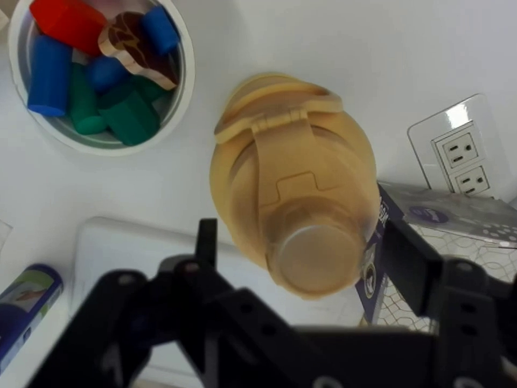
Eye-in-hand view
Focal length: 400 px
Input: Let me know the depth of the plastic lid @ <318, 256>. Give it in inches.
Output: about 5.6 inches
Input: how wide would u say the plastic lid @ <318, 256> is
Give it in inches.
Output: about 1.3 inches
